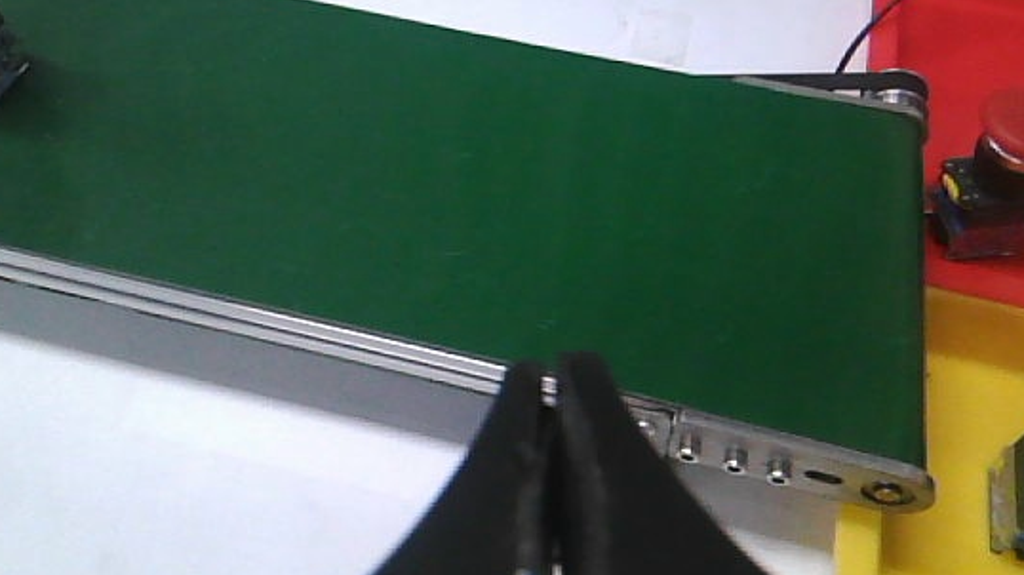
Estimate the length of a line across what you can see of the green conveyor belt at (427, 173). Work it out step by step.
Physical size ≈ 35.0 cm
Opposite edges: (24, 76), (920, 292)
Apparent size = sqrt((920 - 24)^2 + (292 - 76)^2) = 922 px
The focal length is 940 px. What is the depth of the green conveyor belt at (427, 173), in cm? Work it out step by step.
Distance from the camera = focal length * physical size / apparent size = 940 * 35.0 / 922 = 35.7 cm
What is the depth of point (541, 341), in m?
0.31
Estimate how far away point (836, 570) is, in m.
0.31
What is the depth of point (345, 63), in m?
0.39
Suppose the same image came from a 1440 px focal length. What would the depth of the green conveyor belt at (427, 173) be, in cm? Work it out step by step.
Distance from the camera = focal length * physical size / apparent size = 1440 * 35.0 / 922 = 54.7 cm
